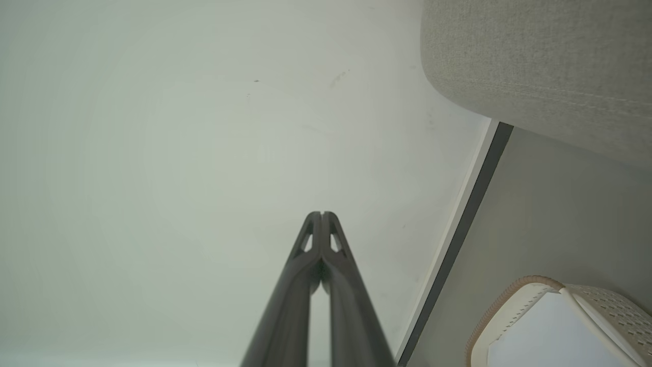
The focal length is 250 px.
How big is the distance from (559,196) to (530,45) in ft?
1.42

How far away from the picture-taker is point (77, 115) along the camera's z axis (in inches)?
20.02

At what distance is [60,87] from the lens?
48.2 cm

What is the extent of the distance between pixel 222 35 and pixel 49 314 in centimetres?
101.9

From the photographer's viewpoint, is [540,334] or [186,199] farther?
[186,199]

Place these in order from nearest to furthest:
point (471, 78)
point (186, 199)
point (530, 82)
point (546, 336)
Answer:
point (530, 82), point (471, 78), point (546, 336), point (186, 199)

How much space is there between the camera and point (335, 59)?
0.48 m

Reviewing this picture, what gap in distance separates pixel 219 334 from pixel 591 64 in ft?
3.39

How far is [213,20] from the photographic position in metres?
0.45

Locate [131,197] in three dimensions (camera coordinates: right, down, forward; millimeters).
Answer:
(-476, -14, 601)

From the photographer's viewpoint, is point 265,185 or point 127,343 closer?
point 265,185

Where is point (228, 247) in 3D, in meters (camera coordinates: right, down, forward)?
(-0.262, 0.122, 0.683)

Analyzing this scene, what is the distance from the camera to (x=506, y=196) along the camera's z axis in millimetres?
589

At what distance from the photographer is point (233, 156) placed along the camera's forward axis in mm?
568

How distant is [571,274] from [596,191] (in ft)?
0.51

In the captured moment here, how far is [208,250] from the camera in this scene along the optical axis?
0.69 meters

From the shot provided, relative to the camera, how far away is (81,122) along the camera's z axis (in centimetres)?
51.5

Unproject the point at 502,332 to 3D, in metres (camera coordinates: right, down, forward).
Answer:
(0.319, 0.230, 0.424)

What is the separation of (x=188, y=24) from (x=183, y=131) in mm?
205

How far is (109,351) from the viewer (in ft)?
2.80

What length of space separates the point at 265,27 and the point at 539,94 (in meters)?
0.46

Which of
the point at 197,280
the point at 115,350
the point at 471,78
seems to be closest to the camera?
the point at 471,78

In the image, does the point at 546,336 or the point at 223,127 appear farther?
the point at 223,127
